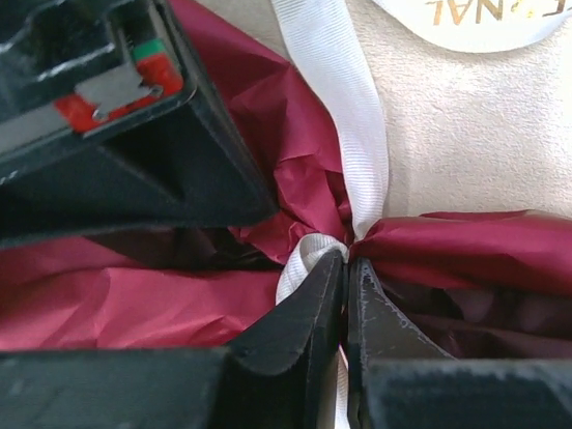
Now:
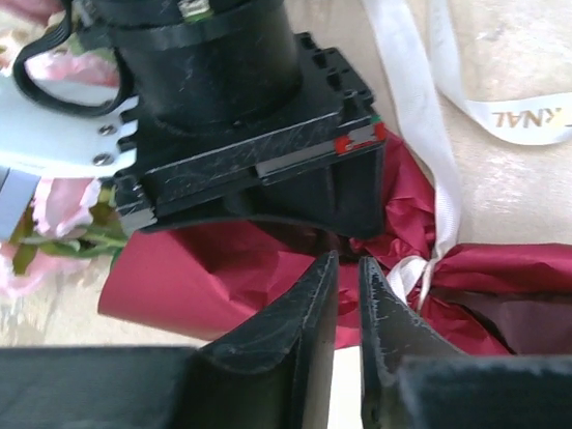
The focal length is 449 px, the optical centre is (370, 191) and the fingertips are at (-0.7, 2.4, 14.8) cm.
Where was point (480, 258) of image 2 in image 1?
[413, 243]
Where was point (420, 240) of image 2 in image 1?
[330, 218]
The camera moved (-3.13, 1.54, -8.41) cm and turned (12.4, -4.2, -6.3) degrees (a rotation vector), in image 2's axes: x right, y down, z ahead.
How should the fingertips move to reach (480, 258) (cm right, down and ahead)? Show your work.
Same point in image 1: (413, 243)
Lens distortion: small
With the camera's turn undone = (413, 243) rotated by (-12.4, 4.2, 6.3) degrees = (438, 353)
Parallax in y = 353 − 258 = 95 px
Pixels from centre = 353 − 191 = 162 px
Depth = (focal length × move down − pixels from centre × move ahead) / parallax = (449 × 1.54 − 162 × (-8.41)) / 95 = (691.46 − (-1362.42)) / 95 = 2053.88 / 95 = 21.6 cm
Right of the camera = (x − centre x) × depth / focal length = (480 − 370) × 21.6 / 449 = 5.3 cm
Down from the camera = (y − centre y) × depth / focal length = (258 − 191) × 21.6 / 449 = 3.2 cm
From the fingertips = (right, down, depth) − fingertips = (5.3, 3.2, 21.6) − (-0.7, 2.4, 14.8) = (6.0, 0.8, 6.8) cm
Would closing now pinch that exact spot? no
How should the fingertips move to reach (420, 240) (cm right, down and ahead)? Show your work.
Same point in image 1: (330, 218)
Lens distortion: small
With the camera's turn undone = (330, 218) rotated by (-12.4, 4.2, 6.3) degrees = (354, 315)
Parallax in y = 315 − 240 = 75 px
Pixels from centre = 315 − 191 = 124 px
Depth = (focal length × move down − pixels from centre × move ahead) / parallax = (449 × 1.54 − 124 × (-8.41)) / 75 = (691.46 − (-1042.84)) / 75 = 1734.3 / 75 = 23.1 cm
Right of the camera = (x − centre x) × depth / focal length = (420 − 370) × 23.1 / 449 = 2.6 cm
Down from the camera = (y − centre y) × depth / focal length = (240 − 191) × 23.1 / 449 = 2.5 cm
From the fingertips = (right, down, depth) − fingertips = (2.6, 2.5, 23.1) − (-0.7, 2.4, 14.8) = (3.3, 0.1, 8.3) cm
Would closing now pinch that exact spot? no
